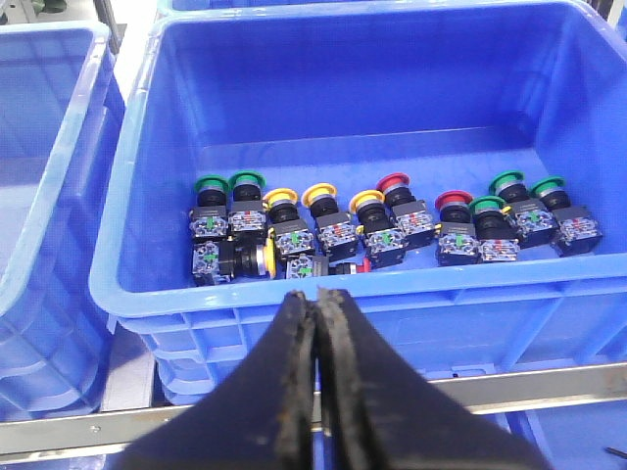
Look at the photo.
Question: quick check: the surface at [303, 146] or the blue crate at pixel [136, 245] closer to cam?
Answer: the blue crate at pixel [136, 245]

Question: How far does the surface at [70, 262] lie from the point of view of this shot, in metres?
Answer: 0.343 metres

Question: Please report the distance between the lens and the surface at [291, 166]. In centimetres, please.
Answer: 55.8 centimetres

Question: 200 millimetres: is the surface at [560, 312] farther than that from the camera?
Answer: yes

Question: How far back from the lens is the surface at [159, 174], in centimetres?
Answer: 39.0 centimetres

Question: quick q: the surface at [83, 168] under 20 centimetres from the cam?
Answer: no

